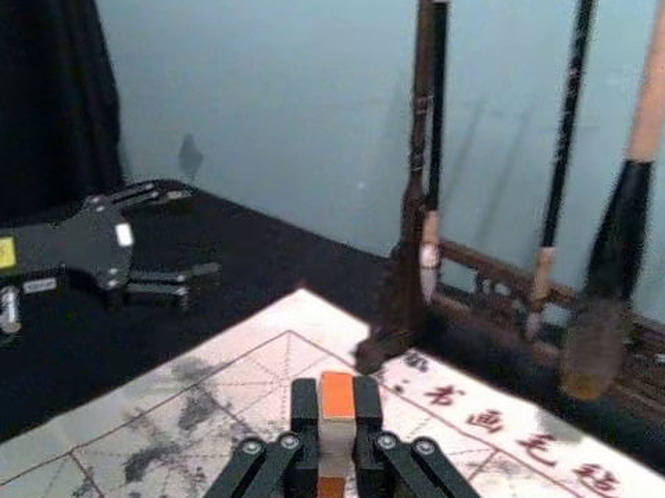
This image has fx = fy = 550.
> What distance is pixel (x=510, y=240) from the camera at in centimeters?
About 49.1 cm
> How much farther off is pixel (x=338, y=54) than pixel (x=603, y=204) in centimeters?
About 12.7 cm
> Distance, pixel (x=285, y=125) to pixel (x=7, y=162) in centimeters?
About 50.6 cm
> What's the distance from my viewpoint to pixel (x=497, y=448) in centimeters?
About 36.2 cm
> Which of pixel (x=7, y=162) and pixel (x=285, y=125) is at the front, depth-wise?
Pixel (x=285, y=125)
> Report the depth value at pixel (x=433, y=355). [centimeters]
About 45.0 cm
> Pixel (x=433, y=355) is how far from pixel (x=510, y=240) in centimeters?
About 12.7 cm
